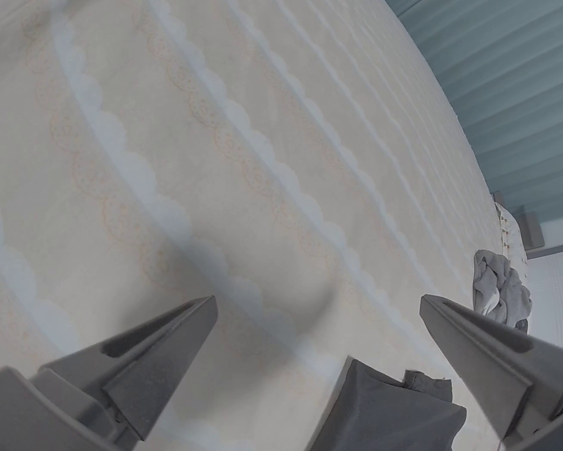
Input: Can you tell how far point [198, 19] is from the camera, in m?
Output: 0.134 metres
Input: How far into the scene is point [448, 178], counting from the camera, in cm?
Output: 39.7 centimetres
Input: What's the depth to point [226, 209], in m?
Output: 0.132 metres
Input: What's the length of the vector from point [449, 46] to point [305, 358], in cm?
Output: 149.8 centimetres
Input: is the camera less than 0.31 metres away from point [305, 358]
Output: yes
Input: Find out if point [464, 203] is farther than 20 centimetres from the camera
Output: yes
